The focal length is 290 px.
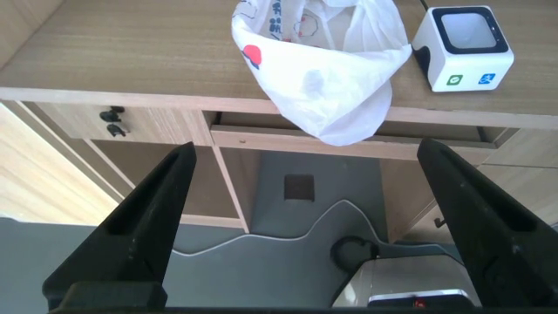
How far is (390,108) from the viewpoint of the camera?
1.343ft

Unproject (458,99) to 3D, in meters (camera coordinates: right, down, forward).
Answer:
(0.268, -0.096, 0.414)

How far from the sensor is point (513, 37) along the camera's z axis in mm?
499

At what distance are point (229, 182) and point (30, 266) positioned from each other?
86.1 cm

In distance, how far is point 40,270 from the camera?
1004 millimetres

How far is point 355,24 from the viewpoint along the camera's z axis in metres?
0.489

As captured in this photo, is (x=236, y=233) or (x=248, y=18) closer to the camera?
(x=248, y=18)

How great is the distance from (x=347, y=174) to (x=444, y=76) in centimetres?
76.8

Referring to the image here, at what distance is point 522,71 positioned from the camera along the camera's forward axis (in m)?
0.449

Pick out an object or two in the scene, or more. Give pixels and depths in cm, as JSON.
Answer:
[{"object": "shopping bag", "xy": [323, 71], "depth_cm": 32.5}, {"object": "scanner", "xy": [461, 39], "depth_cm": 39.1}]

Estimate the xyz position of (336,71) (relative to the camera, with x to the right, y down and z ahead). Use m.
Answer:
(0.071, -0.108, 0.329)

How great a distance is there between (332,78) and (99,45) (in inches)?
16.40

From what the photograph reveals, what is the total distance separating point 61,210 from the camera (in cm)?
94.5

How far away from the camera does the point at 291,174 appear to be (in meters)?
1.151

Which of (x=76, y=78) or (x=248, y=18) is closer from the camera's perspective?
(x=248, y=18)

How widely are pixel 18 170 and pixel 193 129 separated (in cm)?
52.1

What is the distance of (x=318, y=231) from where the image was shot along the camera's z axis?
1.032 m

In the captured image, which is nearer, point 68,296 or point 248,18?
point 68,296
